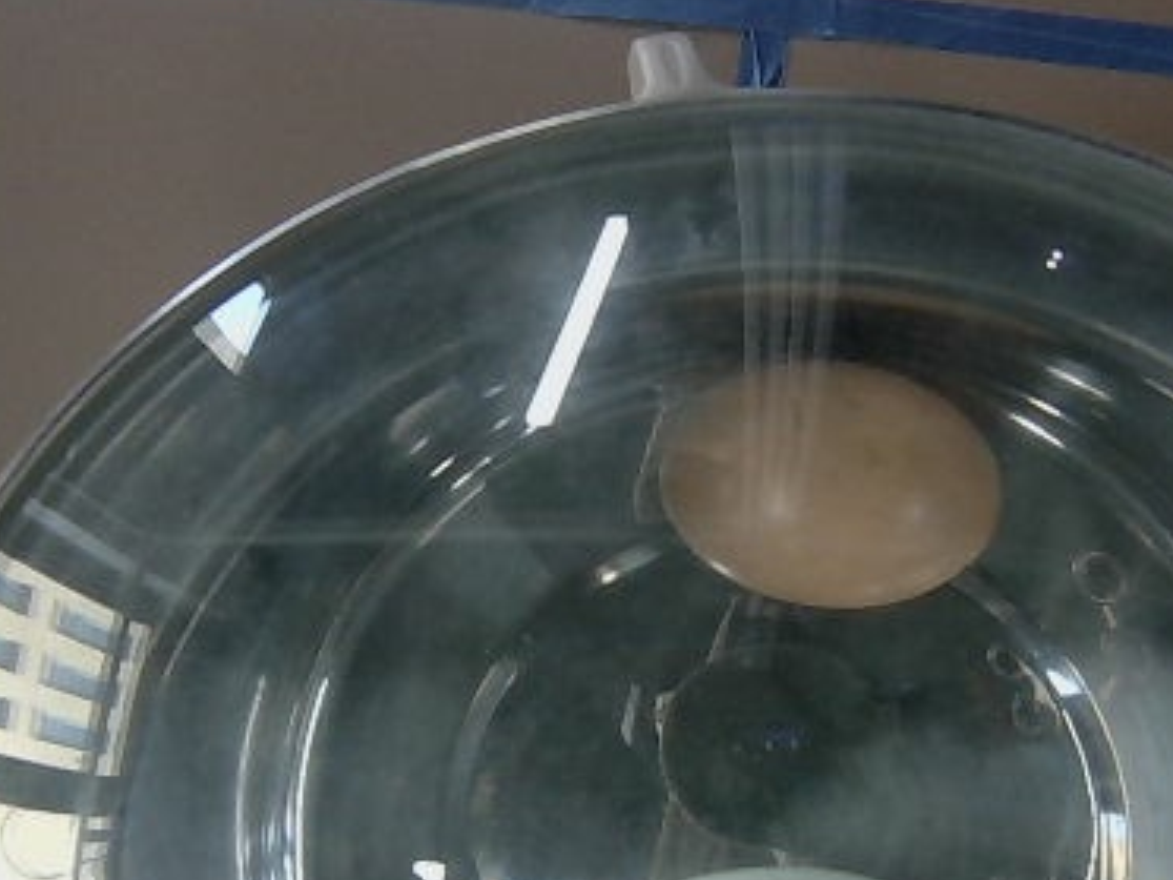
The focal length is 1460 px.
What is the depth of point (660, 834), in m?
0.289
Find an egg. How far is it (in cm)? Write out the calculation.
Pixel: (834, 484)
Endpoints: (660, 485), (1001, 485)
Apparent size = 1001 - 660 = 341 px
Actual size ≈ 6.0 cm
Distance = focal length * actual size / apparent size = 1460 * 6.0 / 341 = 25.7 cm
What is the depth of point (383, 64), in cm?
31.5
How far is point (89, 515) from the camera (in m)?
0.192
